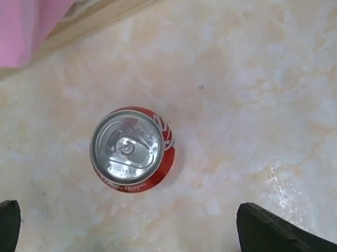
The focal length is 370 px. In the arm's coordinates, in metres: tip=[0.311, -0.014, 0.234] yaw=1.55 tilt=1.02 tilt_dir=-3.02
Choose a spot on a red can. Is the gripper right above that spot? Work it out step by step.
Red can: pixel (132, 149)
Going straight down, the gripper lands at: (182, 208)
Error right in the image ~ -0.024 m
Error up in the image ~ 0.041 m
Image right, in the arm's axes = (cos(yaw), sin(yaw)) = (cos(1.55), sin(1.55)) = (0.021, 1.000)
Image up, in the arm's axes = (-sin(yaw), cos(yaw)) = (-1.000, 0.021)
Move = error right * image right + error up * image up = -0.024 * (0.021, 1.000) + 0.041 * (-1.000, 0.021) = (-0.042, -0.023) m
New position = tip + move = (0.311, -0.014) + (-0.042, -0.023) = (0.269, -0.037) m
Length of the move = sqrt((-0.042)**2 + (-0.023)**2) = 0.048 m
Lined up (within 0.02 m)? 0.048 >= 0.02, so no
